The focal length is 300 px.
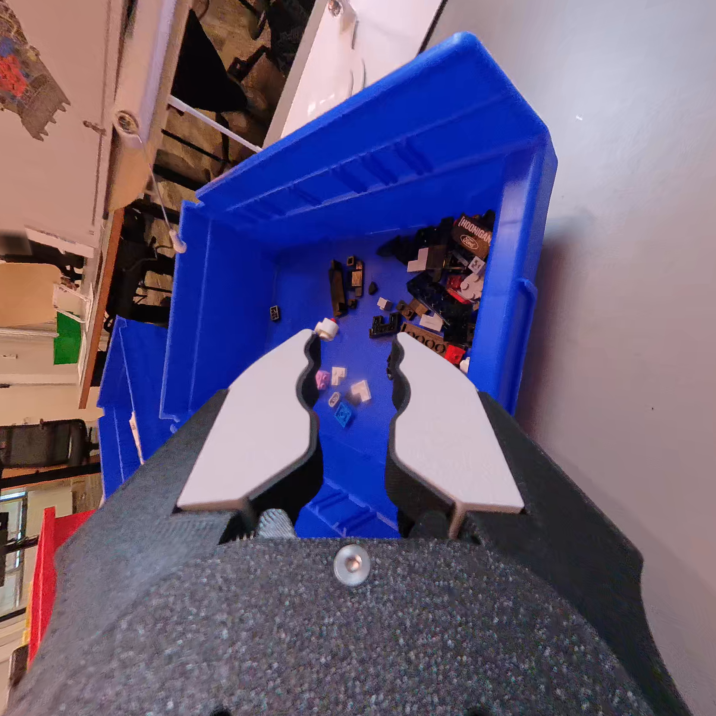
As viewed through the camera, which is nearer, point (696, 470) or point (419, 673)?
point (419, 673)

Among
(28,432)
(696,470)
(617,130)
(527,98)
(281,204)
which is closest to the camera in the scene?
(696,470)

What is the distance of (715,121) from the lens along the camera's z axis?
0.421 feet

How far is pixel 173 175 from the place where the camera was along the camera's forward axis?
1.492 metres

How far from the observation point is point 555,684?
1.50 inches

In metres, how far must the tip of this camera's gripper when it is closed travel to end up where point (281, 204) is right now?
0.159

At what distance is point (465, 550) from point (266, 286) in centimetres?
34.3

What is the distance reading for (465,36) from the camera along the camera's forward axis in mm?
100

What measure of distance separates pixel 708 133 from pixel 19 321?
2266 mm

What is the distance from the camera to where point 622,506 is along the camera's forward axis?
14.2 cm

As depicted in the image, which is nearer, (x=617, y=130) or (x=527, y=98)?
(x=617, y=130)

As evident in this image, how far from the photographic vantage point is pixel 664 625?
131mm

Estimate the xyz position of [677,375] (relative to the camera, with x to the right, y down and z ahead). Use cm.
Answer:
(14.1, 0.8, 13.2)

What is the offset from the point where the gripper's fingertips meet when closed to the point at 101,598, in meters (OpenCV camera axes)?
(-0.040, 0.048, -0.096)

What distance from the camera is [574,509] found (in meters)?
0.062

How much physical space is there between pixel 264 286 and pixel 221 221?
0.077m

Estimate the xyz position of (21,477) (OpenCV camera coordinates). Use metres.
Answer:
(-2.476, 0.879, 2.210)

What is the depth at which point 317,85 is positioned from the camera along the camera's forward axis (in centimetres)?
30.9

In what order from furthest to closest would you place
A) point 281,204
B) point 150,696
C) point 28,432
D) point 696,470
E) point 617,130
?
point 28,432, point 281,204, point 617,130, point 696,470, point 150,696

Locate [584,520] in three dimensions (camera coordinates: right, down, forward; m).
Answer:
(0.045, 0.032, 0.060)

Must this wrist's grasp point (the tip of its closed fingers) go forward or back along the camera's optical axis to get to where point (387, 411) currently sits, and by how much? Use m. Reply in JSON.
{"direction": "forward", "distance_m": 0.090}

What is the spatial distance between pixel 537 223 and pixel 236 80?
2621 millimetres

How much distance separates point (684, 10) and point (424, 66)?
136mm

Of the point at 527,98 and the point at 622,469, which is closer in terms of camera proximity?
the point at 622,469

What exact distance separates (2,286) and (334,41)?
6.164ft

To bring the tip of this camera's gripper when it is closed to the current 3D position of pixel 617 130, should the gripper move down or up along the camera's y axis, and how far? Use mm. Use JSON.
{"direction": "up", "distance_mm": 104}

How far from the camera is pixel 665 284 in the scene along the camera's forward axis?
0.447 ft
